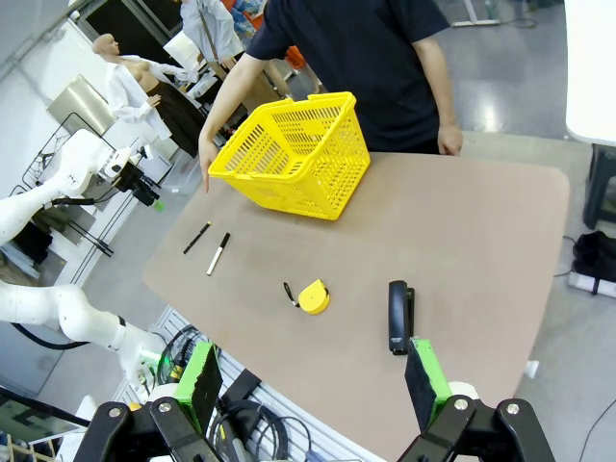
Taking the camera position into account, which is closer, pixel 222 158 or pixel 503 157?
pixel 222 158

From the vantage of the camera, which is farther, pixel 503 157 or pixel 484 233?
pixel 503 157

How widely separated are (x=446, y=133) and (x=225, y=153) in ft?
1.943

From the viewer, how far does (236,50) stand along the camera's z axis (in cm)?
196.2

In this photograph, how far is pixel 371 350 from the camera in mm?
567

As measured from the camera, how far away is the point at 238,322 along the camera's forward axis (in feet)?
2.526

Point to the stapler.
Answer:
(399, 316)

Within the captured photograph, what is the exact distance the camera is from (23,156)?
10.194 feet

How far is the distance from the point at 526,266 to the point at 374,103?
618 millimetres

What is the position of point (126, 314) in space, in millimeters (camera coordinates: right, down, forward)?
(-1687, 707, 2887)

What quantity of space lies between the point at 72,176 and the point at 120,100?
1.742m

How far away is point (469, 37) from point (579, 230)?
89.09 inches

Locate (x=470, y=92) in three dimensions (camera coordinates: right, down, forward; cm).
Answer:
(116.6, -104.5, 217.5)

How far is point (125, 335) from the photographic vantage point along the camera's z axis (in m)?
0.962

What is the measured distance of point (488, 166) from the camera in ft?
2.103

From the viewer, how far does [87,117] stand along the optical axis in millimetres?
3553

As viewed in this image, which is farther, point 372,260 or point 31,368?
point 31,368

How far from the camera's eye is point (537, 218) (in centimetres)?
52.4
